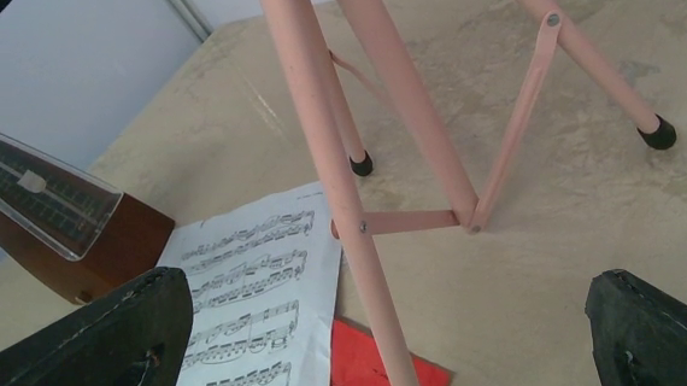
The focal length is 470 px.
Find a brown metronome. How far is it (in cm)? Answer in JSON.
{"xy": [78, 232], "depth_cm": 42.7}
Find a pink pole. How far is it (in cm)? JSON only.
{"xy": [293, 23], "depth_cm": 16.7}
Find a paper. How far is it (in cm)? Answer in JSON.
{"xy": [260, 262], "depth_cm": 40.4}
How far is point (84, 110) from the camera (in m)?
0.749
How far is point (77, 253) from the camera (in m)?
0.419
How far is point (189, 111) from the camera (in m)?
0.696
